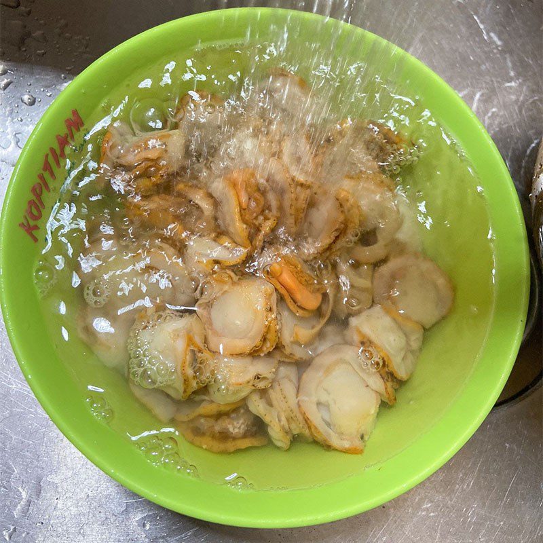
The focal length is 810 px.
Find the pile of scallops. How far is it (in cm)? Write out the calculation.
Location: (258, 270)
Edge pixels: (179, 102), (347, 452)
Apparent size = sqrt((347 - 179)^2 + (452 - 102)^2) = 388 px
Real size: about 17.0 cm
Distance from the camera = focal length * real size / apparent size = 810 * 17.0 / 388 = 35.5 cm
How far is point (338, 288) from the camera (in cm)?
36.0
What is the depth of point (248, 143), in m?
0.36
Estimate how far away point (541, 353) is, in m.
0.41
